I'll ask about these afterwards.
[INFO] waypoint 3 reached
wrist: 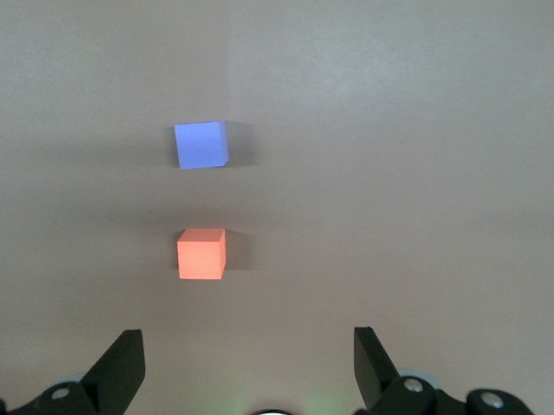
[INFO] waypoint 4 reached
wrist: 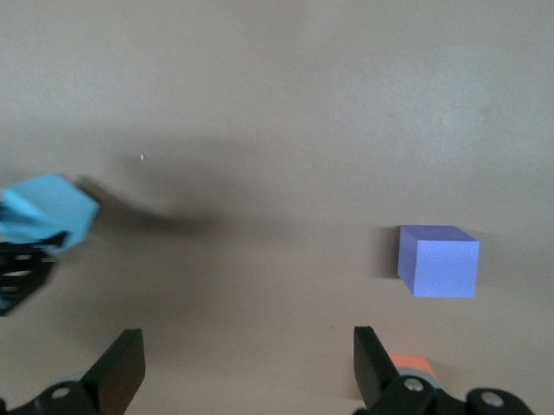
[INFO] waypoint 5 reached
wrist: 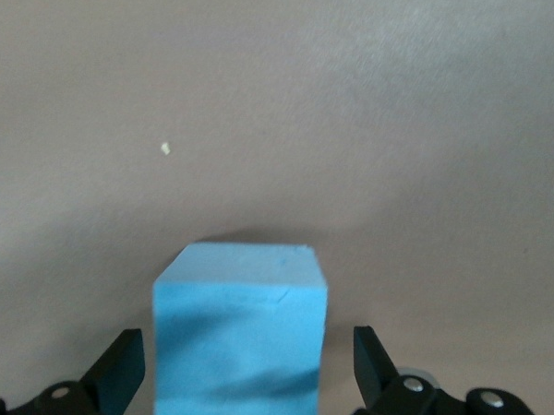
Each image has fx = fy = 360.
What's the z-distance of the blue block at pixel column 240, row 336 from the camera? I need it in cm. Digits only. 12.1
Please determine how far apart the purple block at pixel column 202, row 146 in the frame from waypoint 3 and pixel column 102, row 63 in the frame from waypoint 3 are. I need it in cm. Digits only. 19.4
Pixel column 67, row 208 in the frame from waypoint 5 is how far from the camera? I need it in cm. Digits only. 17.0
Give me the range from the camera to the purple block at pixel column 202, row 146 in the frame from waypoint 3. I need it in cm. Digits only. 47.7
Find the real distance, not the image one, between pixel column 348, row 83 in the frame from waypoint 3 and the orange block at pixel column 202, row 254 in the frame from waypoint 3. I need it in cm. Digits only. 32.6
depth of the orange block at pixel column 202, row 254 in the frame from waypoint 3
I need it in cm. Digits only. 52.2
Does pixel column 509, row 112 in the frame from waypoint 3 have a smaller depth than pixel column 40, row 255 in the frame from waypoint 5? No.
